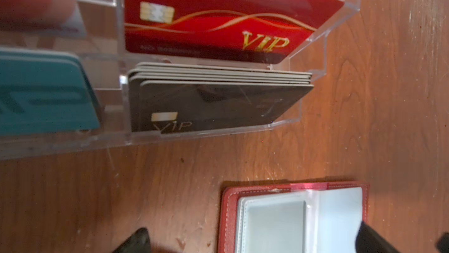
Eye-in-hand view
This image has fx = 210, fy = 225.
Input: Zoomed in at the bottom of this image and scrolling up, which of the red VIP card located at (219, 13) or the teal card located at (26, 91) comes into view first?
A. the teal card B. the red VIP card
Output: A
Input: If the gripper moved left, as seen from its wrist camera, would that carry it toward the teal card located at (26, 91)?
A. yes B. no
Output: A
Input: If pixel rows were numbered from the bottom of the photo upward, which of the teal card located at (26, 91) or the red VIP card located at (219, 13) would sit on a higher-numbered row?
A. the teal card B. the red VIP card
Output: B
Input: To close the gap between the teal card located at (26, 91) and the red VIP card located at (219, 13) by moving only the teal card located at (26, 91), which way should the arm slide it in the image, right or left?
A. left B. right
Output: B
